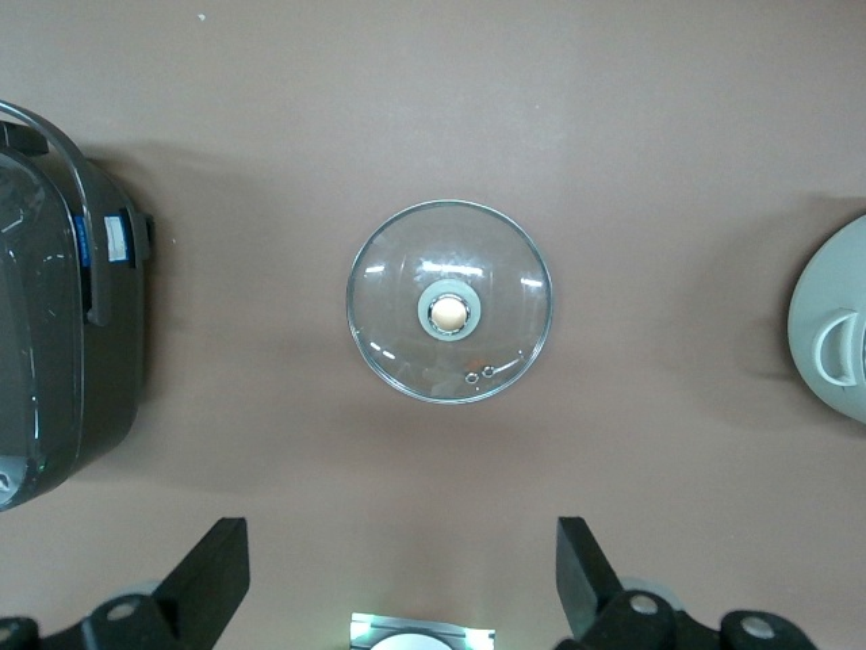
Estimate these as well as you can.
Does the lid at pixel (449,302) have a width larger than 40 centimetres? (yes/no)
No
Tell me the distance from the viewpoint to the lid at pixel (449,302). (Unit: cm) A rough figure will do. Spell it out.
Fifty-seven centimetres
